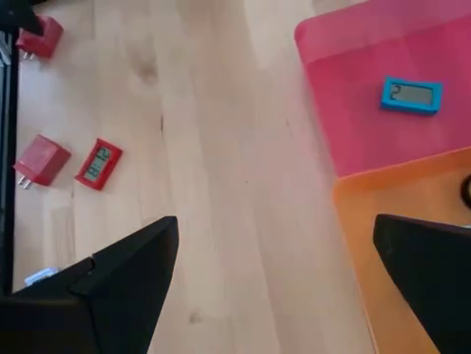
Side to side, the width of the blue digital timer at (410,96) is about 0.04m.
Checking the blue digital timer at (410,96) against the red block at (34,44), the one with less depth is the blue digital timer.
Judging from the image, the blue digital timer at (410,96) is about 0.06m long.
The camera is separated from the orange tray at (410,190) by 0.35m.
